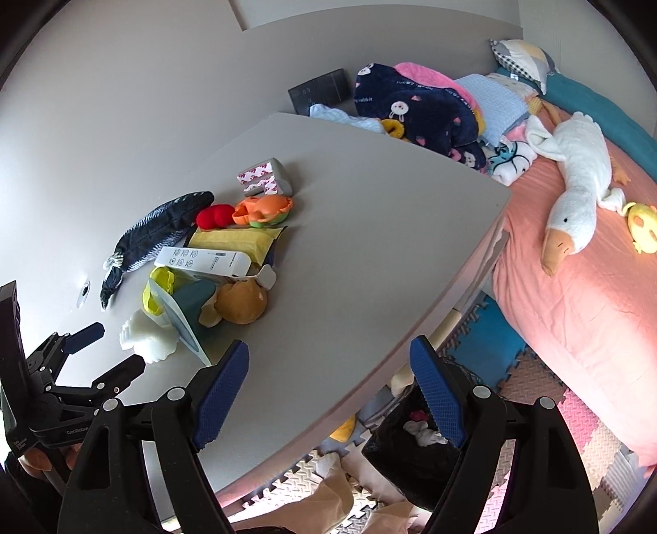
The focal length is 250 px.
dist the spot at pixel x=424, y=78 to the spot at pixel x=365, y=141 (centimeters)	34
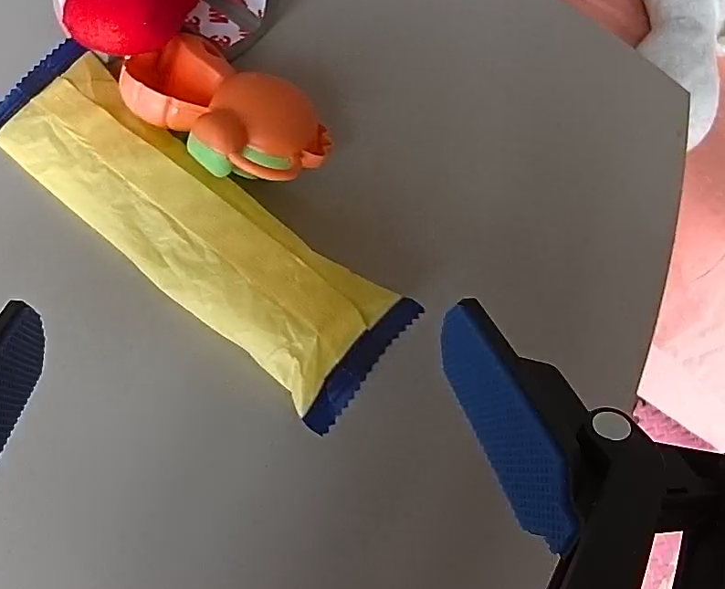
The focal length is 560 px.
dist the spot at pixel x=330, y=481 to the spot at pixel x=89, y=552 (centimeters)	7
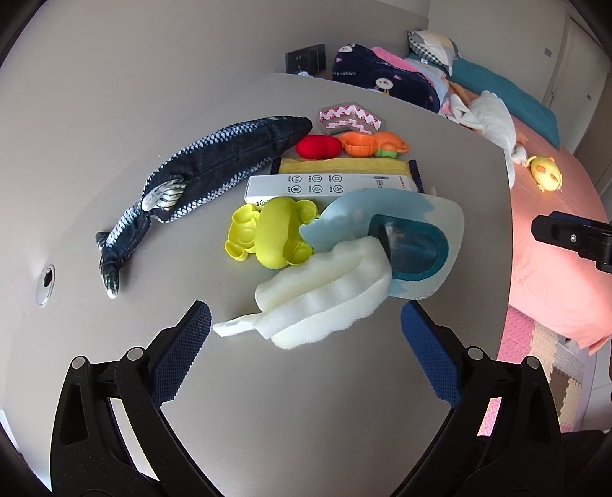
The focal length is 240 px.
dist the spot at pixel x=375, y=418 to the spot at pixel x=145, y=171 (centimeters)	37
